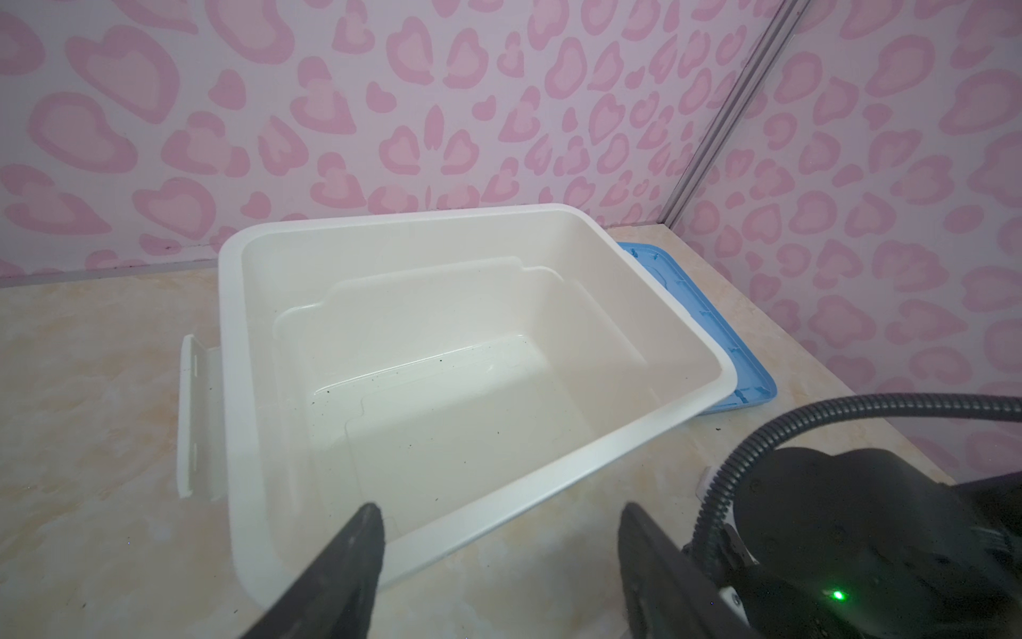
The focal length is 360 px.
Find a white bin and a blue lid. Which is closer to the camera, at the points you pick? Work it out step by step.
White bin: at (455, 355), depth ≈ 43.6 cm
Blue lid: at (757, 389), depth ≈ 51.9 cm
Compare the depths: 43.6 < 51.9
Closer to the camera: white bin
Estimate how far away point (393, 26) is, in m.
0.40
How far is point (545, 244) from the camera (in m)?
0.40
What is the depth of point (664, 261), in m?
0.70
